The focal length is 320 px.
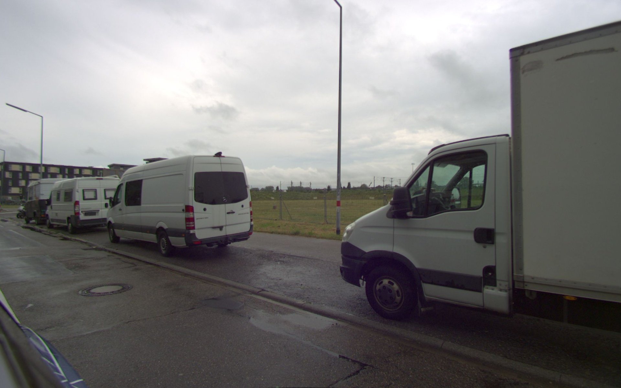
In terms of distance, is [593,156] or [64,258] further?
[64,258]

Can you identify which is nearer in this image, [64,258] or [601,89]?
[601,89]

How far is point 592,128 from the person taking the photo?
267 cm

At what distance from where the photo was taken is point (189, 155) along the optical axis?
790 cm

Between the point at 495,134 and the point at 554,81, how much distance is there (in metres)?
0.64

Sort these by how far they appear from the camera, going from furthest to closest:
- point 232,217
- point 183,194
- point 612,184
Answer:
point 232,217 → point 183,194 → point 612,184

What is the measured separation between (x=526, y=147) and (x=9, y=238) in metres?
17.2

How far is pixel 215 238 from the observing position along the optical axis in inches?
317

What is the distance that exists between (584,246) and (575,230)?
0.14 metres

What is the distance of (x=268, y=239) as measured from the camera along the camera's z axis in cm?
1121

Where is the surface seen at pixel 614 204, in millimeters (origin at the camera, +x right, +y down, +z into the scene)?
(2501, 88, 2610)

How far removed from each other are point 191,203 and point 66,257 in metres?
4.11

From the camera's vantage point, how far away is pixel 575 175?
9.06 ft

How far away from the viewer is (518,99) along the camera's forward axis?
10.9 ft

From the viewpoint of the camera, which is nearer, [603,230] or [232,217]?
[603,230]

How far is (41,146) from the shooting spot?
27.5 m

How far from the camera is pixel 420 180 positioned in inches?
154

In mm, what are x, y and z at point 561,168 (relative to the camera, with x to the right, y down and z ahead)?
(2226, -206, 2812)

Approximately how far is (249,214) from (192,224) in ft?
5.37

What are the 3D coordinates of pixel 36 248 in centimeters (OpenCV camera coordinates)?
(-855, 171, 1025)

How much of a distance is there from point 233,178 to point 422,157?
6.13 metres

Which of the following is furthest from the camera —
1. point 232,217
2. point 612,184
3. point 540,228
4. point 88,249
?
point 88,249

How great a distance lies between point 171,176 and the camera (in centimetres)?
828
